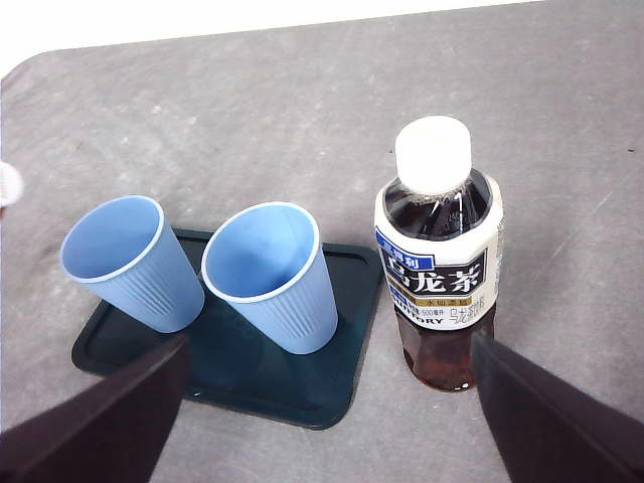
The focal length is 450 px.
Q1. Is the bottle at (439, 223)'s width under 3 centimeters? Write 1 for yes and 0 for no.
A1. 0

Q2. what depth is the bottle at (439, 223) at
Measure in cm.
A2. 19.7 centimeters

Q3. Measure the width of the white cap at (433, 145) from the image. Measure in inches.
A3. 1.2 inches

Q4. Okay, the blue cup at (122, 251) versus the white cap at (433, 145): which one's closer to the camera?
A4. the white cap

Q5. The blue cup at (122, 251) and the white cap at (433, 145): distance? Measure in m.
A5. 0.300 meters

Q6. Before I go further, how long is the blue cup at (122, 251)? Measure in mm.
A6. 116 millimeters

